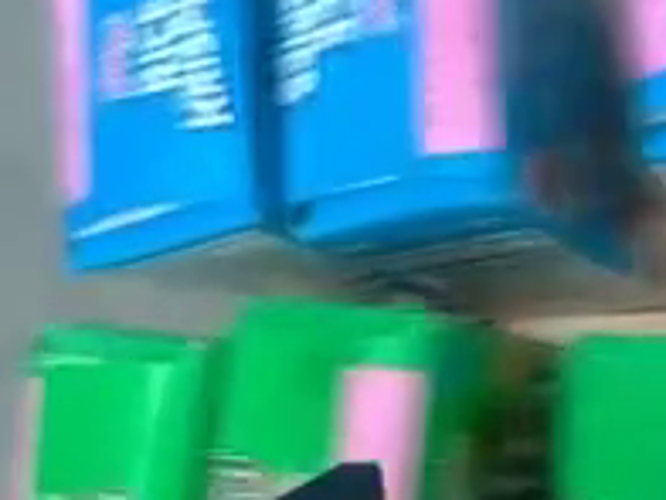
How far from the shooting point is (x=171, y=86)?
204 mm

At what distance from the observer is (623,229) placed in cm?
22.9

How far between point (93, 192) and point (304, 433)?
6.1 centimetres

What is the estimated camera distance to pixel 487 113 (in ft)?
0.572

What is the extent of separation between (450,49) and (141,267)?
0.071 m

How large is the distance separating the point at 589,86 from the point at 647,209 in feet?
0.155

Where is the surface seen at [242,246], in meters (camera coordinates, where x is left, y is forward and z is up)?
(0.015, 0.205, 0.000)

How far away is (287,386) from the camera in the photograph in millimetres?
183

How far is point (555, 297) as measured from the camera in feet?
0.824

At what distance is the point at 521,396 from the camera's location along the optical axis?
188mm

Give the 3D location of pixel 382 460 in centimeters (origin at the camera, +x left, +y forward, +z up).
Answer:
(-0.8, 17.1, -3.3)

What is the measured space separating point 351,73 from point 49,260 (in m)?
1.670

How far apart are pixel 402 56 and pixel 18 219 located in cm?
173.4

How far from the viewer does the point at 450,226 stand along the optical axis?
0.607 feet

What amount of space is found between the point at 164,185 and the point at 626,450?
0.095 m

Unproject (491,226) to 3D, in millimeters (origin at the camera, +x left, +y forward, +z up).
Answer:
(-27, 186, 4)

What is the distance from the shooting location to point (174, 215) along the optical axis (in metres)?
0.203

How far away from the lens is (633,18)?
0.536ft
